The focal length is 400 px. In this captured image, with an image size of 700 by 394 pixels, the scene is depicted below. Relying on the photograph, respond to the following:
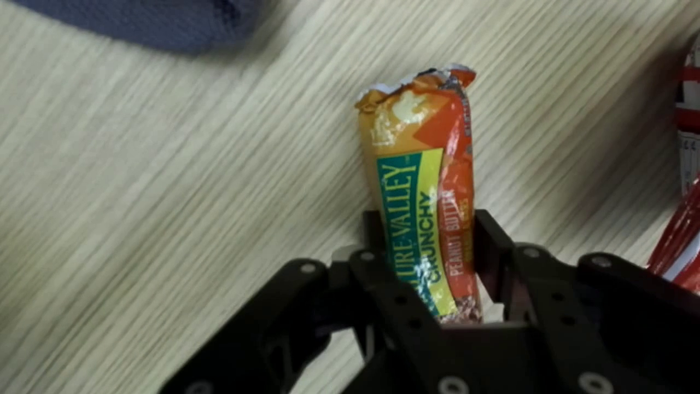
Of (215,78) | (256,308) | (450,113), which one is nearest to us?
(256,308)

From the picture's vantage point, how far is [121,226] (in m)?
0.17

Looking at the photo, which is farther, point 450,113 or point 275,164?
point 275,164

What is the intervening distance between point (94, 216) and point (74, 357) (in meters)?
0.06

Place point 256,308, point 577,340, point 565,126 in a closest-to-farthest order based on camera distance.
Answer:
point 577,340 → point 256,308 → point 565,126

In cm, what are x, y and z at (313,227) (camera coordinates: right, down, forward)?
(-1.8, 1.6, 17.4)

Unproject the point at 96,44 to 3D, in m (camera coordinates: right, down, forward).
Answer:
(-0.098, -0.056, 0.152)

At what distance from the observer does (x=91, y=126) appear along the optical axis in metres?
0.16

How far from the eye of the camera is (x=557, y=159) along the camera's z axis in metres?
0.18

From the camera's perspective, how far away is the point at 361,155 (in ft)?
0.56

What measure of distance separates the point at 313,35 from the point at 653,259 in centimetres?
15.0

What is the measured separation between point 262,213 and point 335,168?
37mm

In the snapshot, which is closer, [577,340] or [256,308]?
[577,340]

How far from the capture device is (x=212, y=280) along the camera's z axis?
173mm

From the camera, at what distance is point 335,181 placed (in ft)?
0.56

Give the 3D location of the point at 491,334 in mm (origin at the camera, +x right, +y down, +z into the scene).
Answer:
(32, 33, 92)

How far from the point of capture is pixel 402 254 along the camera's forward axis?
0.15 meters

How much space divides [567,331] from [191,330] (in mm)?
152

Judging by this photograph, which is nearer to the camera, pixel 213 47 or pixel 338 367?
pixel 213 47

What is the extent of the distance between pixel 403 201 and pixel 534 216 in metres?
0.08

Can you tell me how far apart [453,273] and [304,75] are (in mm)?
98

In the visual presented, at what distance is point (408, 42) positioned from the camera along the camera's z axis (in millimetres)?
165

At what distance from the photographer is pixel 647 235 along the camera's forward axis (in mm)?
194
